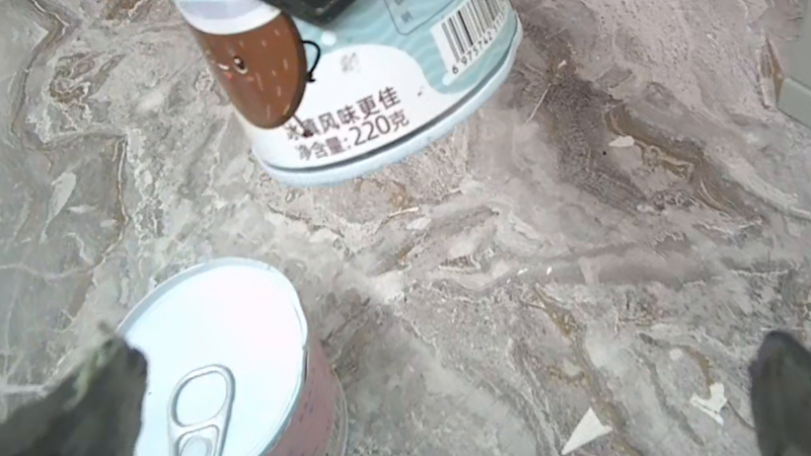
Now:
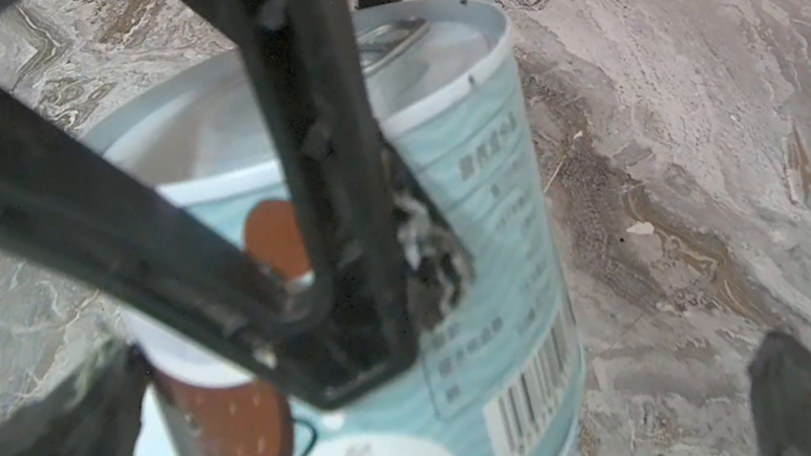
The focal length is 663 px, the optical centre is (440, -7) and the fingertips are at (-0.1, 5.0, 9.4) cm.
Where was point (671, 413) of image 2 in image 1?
[651, 298]
